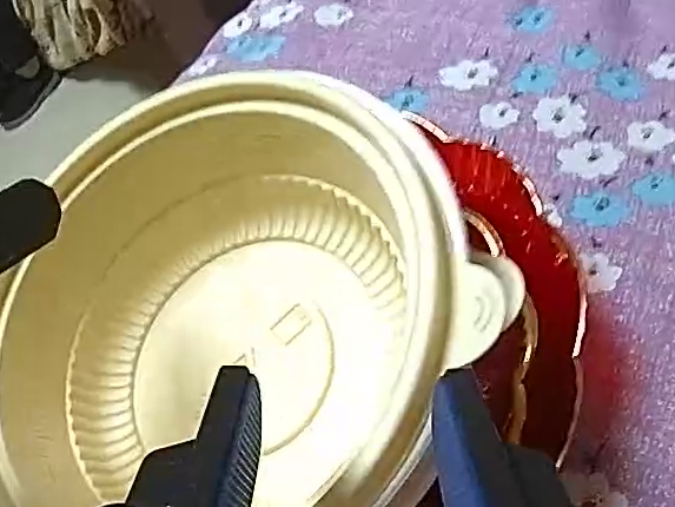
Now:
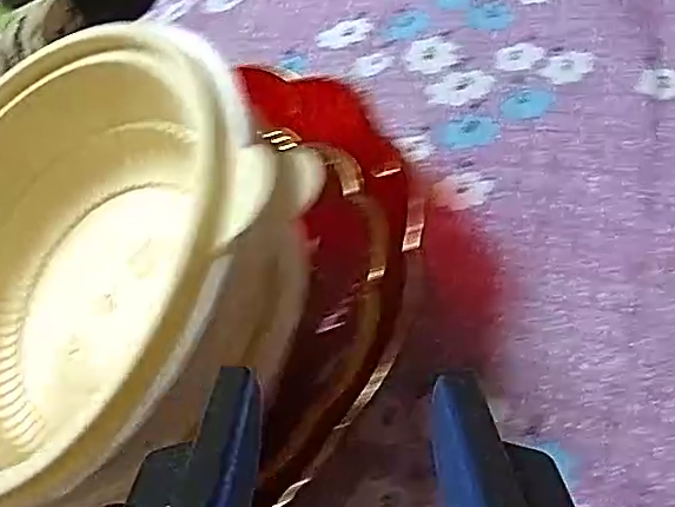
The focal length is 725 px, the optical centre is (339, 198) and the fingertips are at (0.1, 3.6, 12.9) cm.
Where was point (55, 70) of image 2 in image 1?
[212, 105]
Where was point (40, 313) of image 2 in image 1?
[159, 347]
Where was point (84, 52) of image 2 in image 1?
[251, 94]
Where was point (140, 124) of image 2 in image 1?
[297, 178]
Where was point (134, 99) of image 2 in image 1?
[303, 154]
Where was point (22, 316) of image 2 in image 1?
[140, 346]
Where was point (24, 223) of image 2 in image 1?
[150, 250]
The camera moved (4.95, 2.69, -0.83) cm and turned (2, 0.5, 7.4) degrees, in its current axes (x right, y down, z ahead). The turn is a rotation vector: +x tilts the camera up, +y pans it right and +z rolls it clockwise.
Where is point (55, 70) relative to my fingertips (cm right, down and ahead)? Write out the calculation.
Match in image 1: (212, 105)
Lens distortion: too large to triangulate
Estimated depth: about 22.4 cm
Right of the camera: about -9.4 cm
Down from the camera: about -4.2 cm
From the fingertips = (right, down, depth) - fingertips = (-9.4, -4.2, 22.4) - (0.1, 3.6, 12.9) = (-9.5, -7.8, 9.5) cm
Would closing now pinch that exact spot? no
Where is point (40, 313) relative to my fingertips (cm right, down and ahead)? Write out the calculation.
Match in image 1: (159, 347)
Lens distortion: too large to triangulate
Estimated depth: about 22.6 cm
Right of the camera: about -10.0 cm
Down from the camera: about 3.9 cm
From the fingertips = (right, down, depth) - fingertips = (-10.0, 3.9, 22.6) - (0.1, 3.6, 12.9) = (-10.1, 0.3, 9.7) cm
Would closing now pinch that exact spot? no
